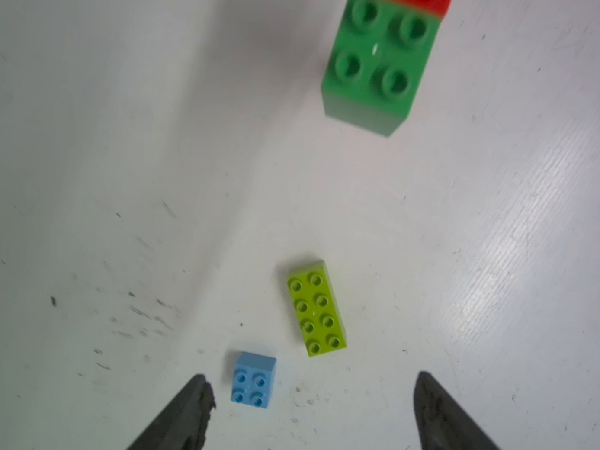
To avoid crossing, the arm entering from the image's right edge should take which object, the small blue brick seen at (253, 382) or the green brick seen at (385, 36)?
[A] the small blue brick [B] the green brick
[B] the green brick
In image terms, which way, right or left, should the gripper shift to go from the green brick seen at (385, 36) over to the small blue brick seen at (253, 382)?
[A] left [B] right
[A] left
